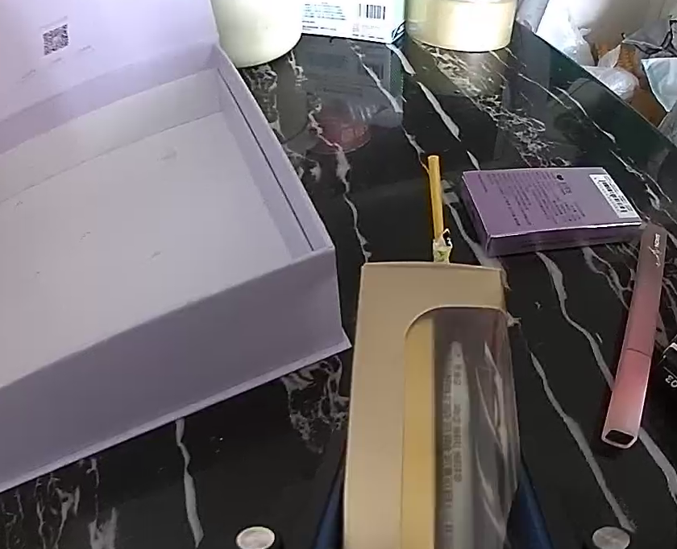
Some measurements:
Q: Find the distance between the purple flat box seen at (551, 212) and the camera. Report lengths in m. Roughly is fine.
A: 0.23
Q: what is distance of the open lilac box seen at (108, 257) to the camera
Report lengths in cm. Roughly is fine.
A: 25
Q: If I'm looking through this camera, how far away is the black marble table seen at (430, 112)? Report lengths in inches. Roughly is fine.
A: 13
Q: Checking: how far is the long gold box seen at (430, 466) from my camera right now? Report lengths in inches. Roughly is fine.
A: 4
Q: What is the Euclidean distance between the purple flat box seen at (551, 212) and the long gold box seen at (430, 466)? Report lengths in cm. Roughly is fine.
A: 18
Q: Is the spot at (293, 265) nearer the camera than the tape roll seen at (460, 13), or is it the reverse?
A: spot at (293, 265)
